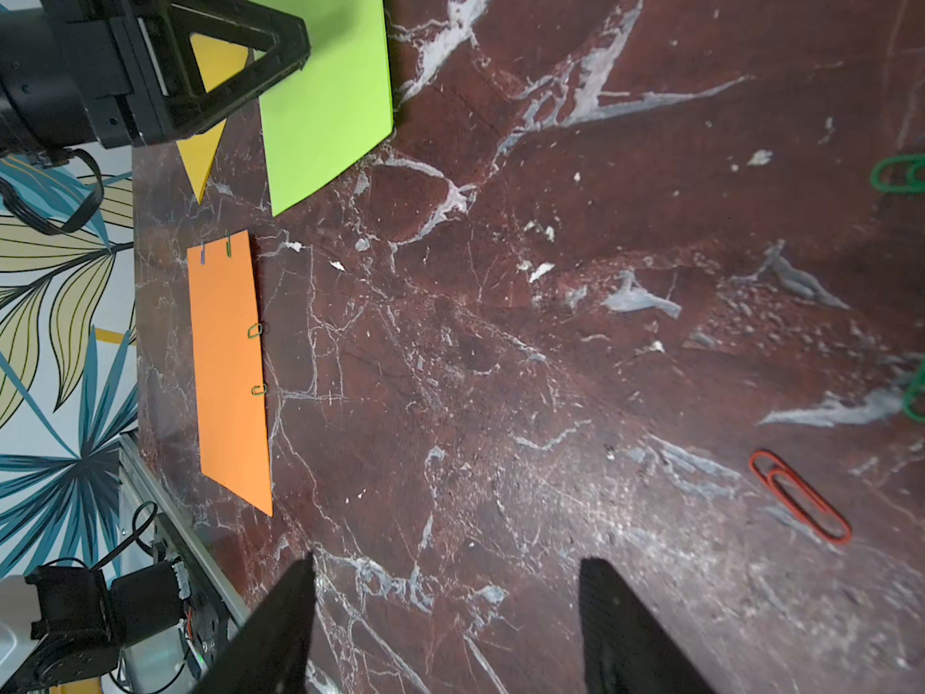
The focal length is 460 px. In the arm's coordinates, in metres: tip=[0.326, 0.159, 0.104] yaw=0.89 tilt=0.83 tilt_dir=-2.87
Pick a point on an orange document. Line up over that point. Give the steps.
Orange document: pixel (225, 330)
Where the gripper would land: (625, 468)
Error right in the picture ≈ -0.350 m
Error up in the picture ≈ 0.036 m
Picture right, in the arm's axes = (cos(yaw), sin(yaw)) = (cos(0.89), sin(0.89)) = (0.629, 0.777)
Picture up, in the arm's axes = (-sin(yaw), cos(yaw)) = (-0.777, 0.629)
Move = error right * picture right + error up * picture up = -0.350 * (0.629, 0.777) + 0.036 * (-0.777, 0.629) = (-0.248, -0.249) m
Target = tip + move = (0.326, 0.159) + (-0.248, -0.249) = (0.078, -0.090) m
Length of the move = sqrt((-0.248)^2 + (-0.249)^2) = 0.351 m
Lined up to begin with (within 0.02 m)? 0.351 >= 0.02, so no
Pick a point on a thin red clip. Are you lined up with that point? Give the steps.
Thin red clip: pixel (778, 470)
Where the gripper would land: (625, 468)
Error right in the picture ≈ 0.044 m
Error up in the picture ≈ 0.010 m
Picture right, in the arm's axes = (cos(yaw), sin(yaw)) = (cos(0.89), sin(0.89)) = (0.629, 0.777)
Picture up, in the arm's axes = (-sin(yaw), cos(yaw)) = (-0.777, 0.629)
Move = error right * picture right + error up * picture up = 0.044 * (0.629, 0.777) + 0.010 * (-0.777, 0.629) = (0.020, 0.040) m
Target = tip + move = (0.326, 0.159) + (0.020, 0.040) = (0.346, 0.199) m
Length of the move = sqrt(0.020^2 + 0.040^2) = 0.045 m
Lined up (within 0.02 m)? 0.045 >= 0.02, so no
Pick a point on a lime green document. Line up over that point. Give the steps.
Lime green document: pixel (326, 113)
Where the gripper would land: (625, 468)
Error right in the picture ≈ -0.178 m
Error up in the picture ≈ 0.163 m
Picture right, in the arm's axes = (cos(yaw), sin(yaw)) = (cos(0.89), sin(0.89)) = (0.629, 0.777)
Picture up, in the arm's axes = (-sin(yaw), cos(yaw)) = (-0.777, 0.629)
Move = error right * picture right + error up * picture up = -0.178 * (0.629, 0.777) + 0.163 * (-0.777, 0.629) = (-0.239, -0.036) m
Target = tip + move = (0.326, 0.159) + (-0.239, -0.036) = (0.087, 0.123) m
Length of the move = sqrt((-0.239)^2 + (-0.036)^2) = 0.242 m
Lined up to begin with (within 0.02 m)? 0.242 >= 0.02, so no
